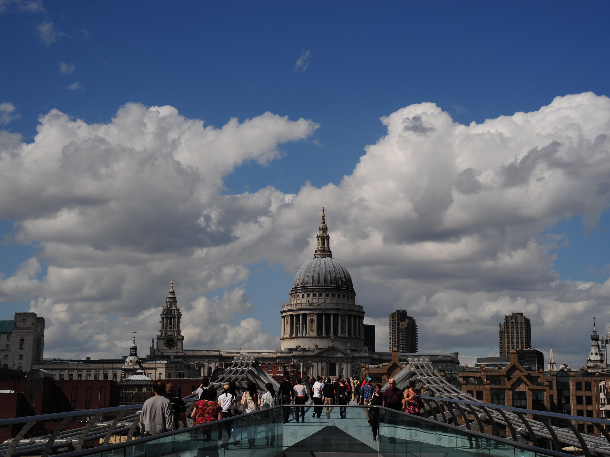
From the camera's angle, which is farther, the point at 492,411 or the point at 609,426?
the point at 492,411

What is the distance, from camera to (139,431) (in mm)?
14868

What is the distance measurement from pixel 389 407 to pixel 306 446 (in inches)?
104

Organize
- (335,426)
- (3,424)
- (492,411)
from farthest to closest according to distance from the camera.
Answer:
1. (335,426)
2. (492,411)
3. (3,424)

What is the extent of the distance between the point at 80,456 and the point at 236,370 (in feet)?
229

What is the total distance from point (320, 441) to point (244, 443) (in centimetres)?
552

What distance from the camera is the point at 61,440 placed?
13.0 m

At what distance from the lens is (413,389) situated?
23746 mm

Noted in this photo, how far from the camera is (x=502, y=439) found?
12.0m

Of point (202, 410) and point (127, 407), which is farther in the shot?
point (202, 410)

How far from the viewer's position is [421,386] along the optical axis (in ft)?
231

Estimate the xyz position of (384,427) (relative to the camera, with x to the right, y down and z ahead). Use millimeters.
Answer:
(2122, 5306, 21320)

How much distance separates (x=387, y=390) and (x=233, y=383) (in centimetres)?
521

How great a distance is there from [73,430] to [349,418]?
10.0 m

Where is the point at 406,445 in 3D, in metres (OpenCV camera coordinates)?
(2.36, 5.07, 18.65)

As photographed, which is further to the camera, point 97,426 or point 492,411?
point 492,411

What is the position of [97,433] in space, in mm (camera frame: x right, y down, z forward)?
(-3540, 3496, 13725)

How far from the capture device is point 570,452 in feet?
38.1

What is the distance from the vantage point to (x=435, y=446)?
52.5 feet

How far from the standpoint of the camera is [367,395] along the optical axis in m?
32.1

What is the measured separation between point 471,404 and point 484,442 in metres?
3.90

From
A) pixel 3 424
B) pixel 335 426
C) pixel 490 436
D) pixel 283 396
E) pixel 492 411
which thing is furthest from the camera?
pixel 283 396

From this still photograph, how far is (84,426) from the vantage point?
14213 mm
